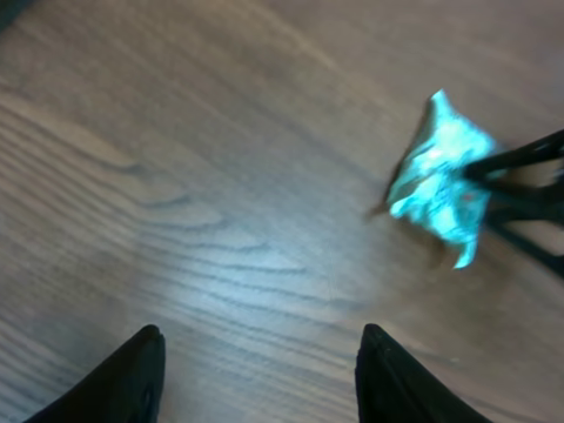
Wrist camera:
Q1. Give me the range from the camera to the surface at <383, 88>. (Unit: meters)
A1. 0.316 m

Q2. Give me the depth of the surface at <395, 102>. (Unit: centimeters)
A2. 31.7 cm

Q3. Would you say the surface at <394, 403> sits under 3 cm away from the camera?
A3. no

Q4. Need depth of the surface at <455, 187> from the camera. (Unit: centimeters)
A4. 28.2 cm

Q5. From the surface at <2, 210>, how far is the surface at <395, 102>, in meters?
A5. 0.291 m

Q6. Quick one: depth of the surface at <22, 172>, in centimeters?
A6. 22.2 cm

